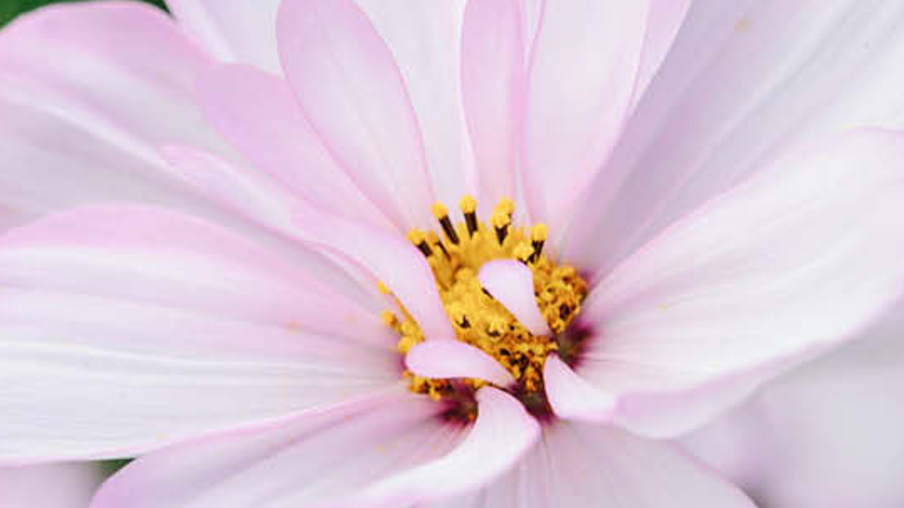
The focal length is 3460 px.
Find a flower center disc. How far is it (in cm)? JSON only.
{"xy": [483, 306], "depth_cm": 23.4}
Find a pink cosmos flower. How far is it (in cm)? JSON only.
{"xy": [462, 207], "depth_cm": 23.9}
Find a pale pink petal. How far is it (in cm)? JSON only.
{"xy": [128, 335], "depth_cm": 22.1}
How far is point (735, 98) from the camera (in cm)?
22.7
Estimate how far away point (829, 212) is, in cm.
21.0
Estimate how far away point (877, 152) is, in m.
0.208
